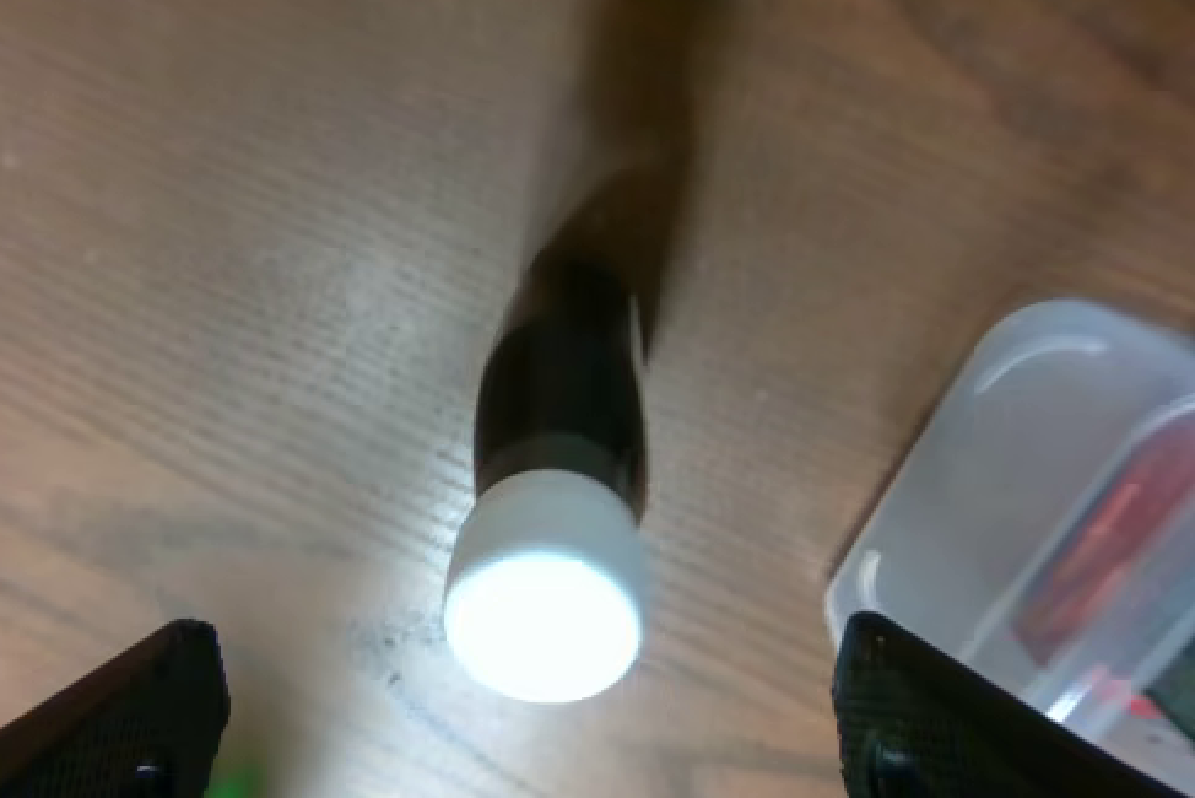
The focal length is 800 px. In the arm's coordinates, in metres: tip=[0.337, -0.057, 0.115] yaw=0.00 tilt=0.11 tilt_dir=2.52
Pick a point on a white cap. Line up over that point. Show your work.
White cap: pixel (543, 600)
Spot straight below the gripper: (513, 579)
Gap right in the picture ≈ 0.004 m
Gap up in the picture ≈ -0.003 m
Picture right, in the arm's axes = (cos(yaw), sin(yaw)) = (cos(0.00), sin(0.00)) = (1.000, 0.000)
Picture up, in the arm's axes = (-sin(yaw), cos(yaw)) = (0.000, 1.000)
Move = gap right × picture right + gap up × picture up = 0.004 × (1.000, 0.000) + (-0.003) × (0.000, 1.000) = (0.004, -0.003) m
New position = tip + move = (0.337, -0.057) + (0.004, -0.003) = (0.341, -0.060) m
Distance to move = √(0.004² + (-0.003)²) = 0.005 m
Already lined up (within 0.02 m)? 0.005 < 0.02, so yes
